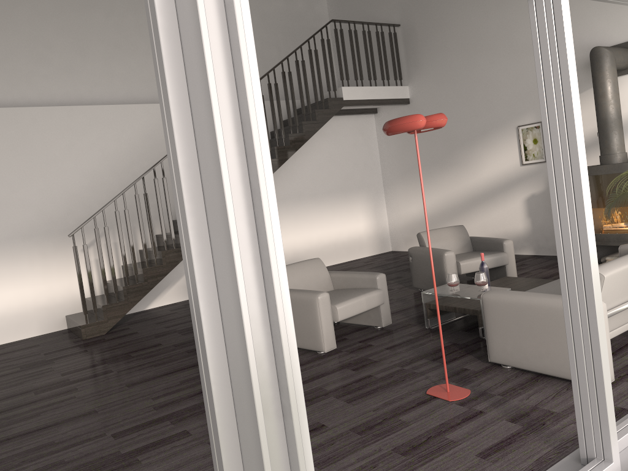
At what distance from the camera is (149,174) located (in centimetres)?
805

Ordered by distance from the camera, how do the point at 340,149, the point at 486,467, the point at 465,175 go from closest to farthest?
1. the point at 486,467
2. the point at 465,175
3. the point at 340,149

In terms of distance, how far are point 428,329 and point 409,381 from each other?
4.16ft

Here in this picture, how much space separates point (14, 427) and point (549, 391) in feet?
12.2

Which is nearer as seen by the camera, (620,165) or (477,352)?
(477,352)

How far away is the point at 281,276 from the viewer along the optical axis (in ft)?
4.79

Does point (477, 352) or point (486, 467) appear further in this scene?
point (477, 352)

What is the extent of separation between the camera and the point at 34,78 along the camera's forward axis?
814 cm

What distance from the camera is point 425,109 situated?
30.9ft

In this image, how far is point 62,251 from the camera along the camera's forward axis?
289 inches

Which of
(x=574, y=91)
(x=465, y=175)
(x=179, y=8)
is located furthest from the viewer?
(x=465, y=175)

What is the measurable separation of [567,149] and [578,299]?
2.16 feet

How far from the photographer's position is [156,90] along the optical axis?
9170 mm

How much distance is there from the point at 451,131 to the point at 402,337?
5077mm

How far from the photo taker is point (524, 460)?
2.62 metres

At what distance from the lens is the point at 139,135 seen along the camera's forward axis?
799 cm

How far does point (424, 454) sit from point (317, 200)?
7.10 meters

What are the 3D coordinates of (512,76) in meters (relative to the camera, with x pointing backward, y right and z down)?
(-7.96, 2.91, -2.02)

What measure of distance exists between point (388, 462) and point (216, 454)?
1579 mm

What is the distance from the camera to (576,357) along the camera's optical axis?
243 centimetres

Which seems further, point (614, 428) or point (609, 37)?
point (609, 37)

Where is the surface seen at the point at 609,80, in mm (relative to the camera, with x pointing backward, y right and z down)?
(-6256, 3399, -1541)

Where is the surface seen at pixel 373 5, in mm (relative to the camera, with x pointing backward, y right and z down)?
(-10137, 1104, -3892)
